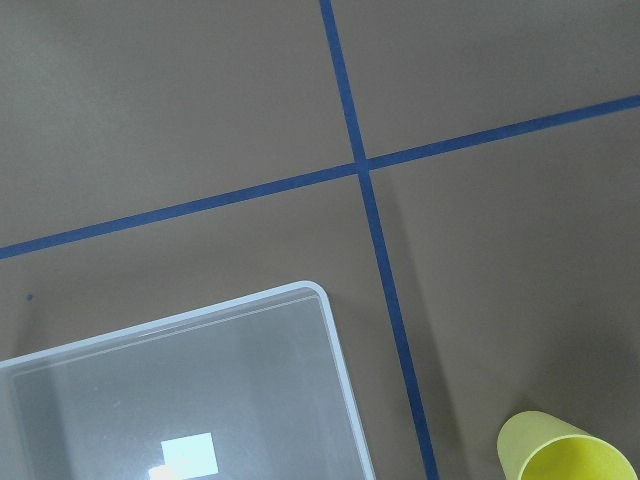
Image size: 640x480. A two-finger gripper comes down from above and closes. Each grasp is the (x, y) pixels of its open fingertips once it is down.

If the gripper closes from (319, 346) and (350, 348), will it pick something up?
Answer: Yes

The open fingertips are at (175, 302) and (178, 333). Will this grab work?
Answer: Yes

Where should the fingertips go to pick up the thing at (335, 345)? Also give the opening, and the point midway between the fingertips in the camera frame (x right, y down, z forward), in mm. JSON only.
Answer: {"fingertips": [[181, 338], [183, 294]], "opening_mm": 31, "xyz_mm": [-98, 52, 329]}

